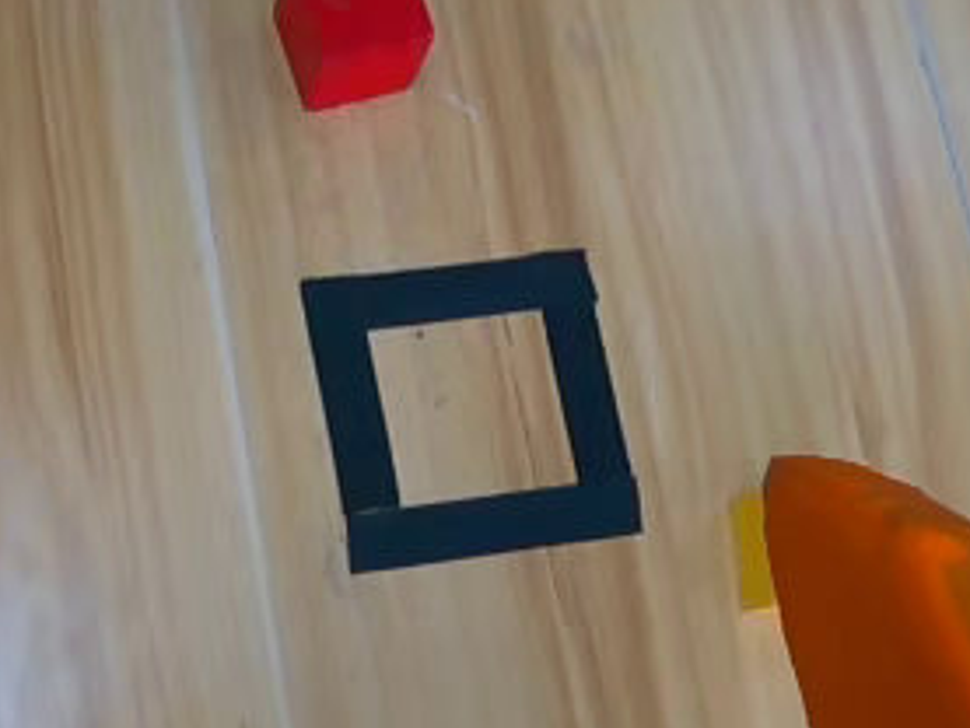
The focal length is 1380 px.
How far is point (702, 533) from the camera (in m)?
0.47
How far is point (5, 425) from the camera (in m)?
0.45
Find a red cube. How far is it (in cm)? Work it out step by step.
Position in the image: (348, 1)
Edges: (280, 39), (423, 3)
Span in pixels = sqrt((423 - 280)**2 + (39 - 3)**2) = 147 px
Actual span ~ 5.1 cm
Depth = focal length * actual span / span in pixels = 1380 * 5.1 / 147 = 47.9 cm
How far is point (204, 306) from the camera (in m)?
0.46
